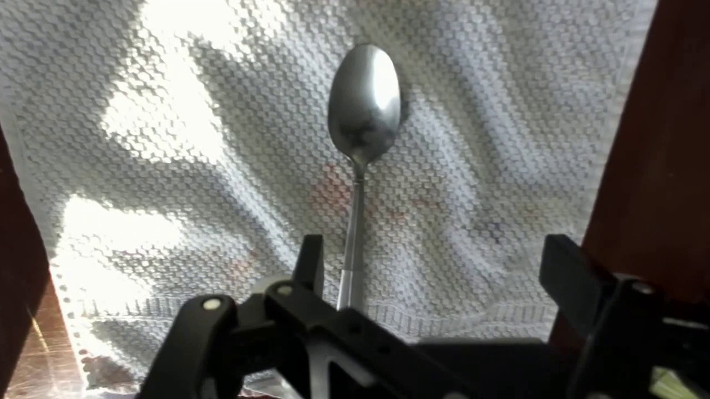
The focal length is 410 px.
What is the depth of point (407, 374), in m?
0.076
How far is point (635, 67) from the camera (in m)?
0.193
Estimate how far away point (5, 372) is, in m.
0.250
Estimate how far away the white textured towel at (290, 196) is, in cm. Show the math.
Real size ~ 29.3 cm
Endpoints: (26, 196), (595, 196)
Size in the image = 595 - 26 = 569 px
Depth = focal length * real size / size in the image = 410 * 29.3 / 569 = 21.1 cm
